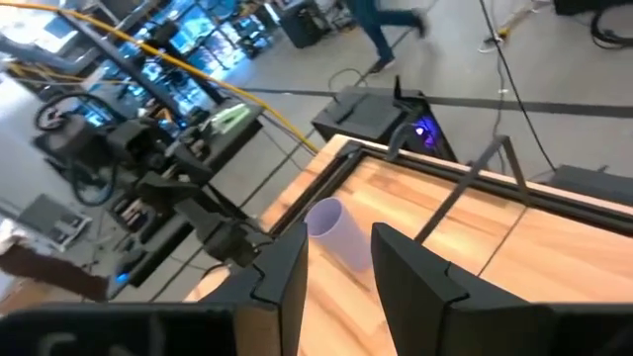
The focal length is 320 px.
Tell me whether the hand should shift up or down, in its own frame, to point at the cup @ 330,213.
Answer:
Down.
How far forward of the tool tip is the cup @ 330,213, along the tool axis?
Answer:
398 millimetres.
